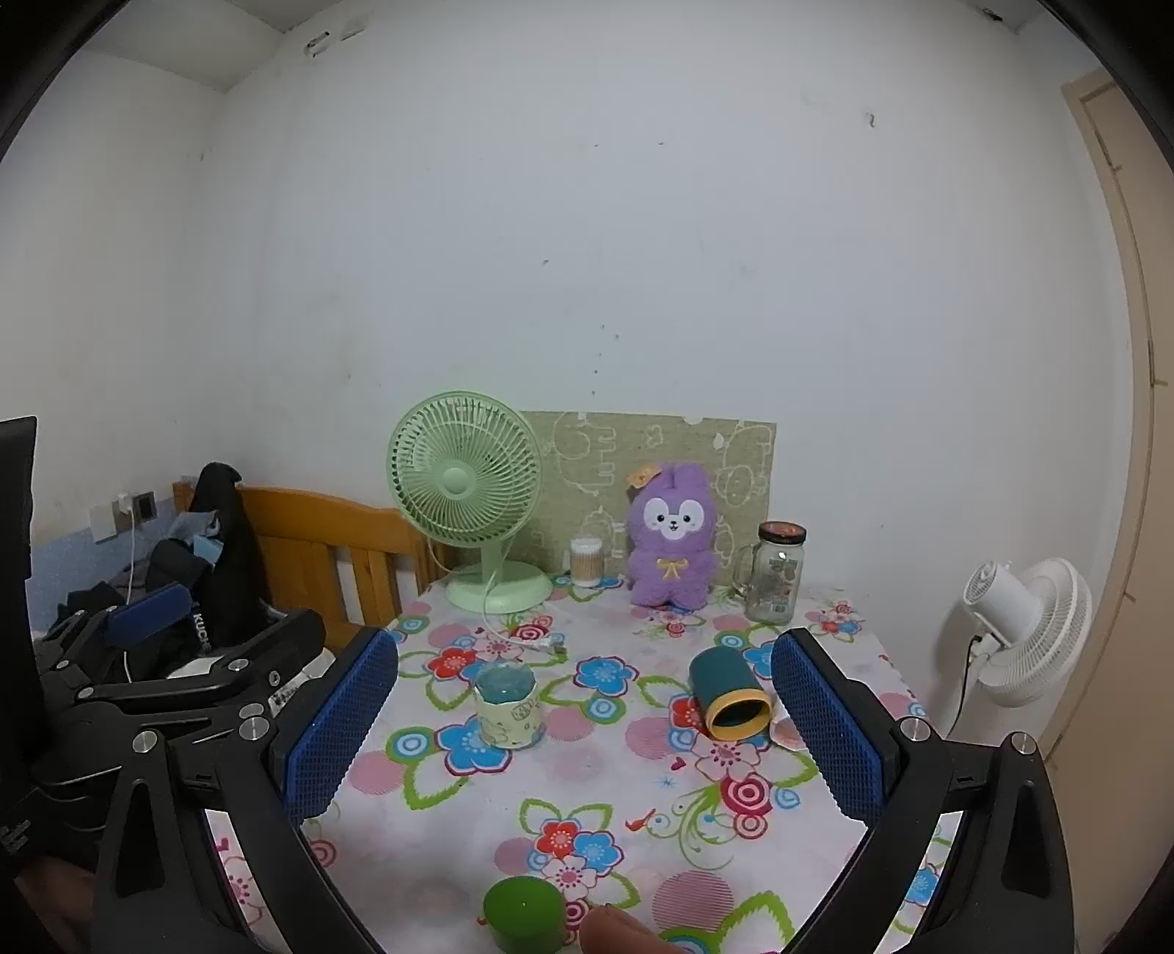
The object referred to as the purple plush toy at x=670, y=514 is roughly 21.4 centimeters long.
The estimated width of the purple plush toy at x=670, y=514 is 12.6 centimeters.
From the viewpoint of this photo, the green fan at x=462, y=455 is 55.6 centimeters away.
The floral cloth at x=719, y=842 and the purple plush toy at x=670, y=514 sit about 46.9 centimeters from each other.
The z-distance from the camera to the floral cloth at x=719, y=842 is 26.6 centimeters.
